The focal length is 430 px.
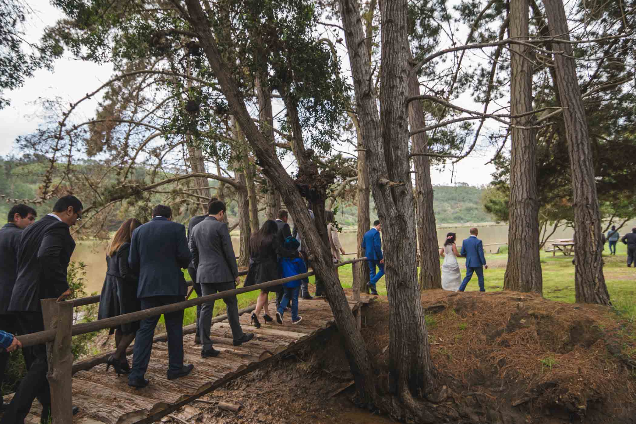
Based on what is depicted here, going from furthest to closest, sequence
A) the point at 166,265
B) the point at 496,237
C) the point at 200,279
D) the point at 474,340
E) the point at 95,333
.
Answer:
1. the point at 496,237
2. the point at 95,333
3. the point at 474,340
4. the point at 200,279
5. the point at 166,265

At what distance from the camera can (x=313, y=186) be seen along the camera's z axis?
5.41 metres

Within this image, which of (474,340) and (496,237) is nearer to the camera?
(474,340)

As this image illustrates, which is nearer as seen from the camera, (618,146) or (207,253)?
(207,253)

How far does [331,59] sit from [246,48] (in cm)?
121

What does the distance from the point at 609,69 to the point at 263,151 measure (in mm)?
7352

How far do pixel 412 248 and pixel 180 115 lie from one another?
379 cm

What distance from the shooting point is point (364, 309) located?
25.2 ft

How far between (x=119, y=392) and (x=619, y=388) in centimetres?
552

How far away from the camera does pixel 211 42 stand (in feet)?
15.7

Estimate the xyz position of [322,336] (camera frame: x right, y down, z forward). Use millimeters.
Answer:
(40, 2006, 6877)

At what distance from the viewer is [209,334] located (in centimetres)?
497

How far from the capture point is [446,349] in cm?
643

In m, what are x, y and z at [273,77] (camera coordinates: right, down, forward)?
(-0.63, -1.85, 5.80)

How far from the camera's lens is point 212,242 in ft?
15.8

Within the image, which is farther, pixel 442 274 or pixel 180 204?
pixel 180 204

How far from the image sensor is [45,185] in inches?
266

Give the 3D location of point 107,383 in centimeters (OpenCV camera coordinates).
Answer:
(-212, 173, 409)

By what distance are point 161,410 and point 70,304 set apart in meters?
1.28

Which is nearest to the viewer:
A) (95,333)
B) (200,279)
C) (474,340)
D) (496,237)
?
(200,279)

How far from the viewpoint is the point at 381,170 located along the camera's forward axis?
18.2 feet

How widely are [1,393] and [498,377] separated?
18.6 ft

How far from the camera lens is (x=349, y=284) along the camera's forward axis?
43.6ft
